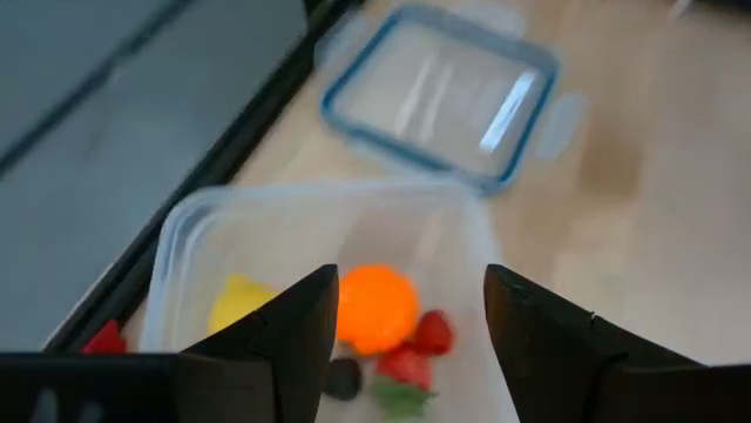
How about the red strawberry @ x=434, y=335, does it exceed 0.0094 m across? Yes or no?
Yes
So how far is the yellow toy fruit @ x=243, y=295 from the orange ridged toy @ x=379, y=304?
The distance is about 7.5 cm.
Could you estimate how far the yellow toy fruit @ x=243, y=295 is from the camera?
Maybe 20.8 cm.
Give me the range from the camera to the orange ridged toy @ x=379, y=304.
Its depth is about 20.8 cm.
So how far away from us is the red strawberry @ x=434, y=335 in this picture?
Maybe 21.6 cm.
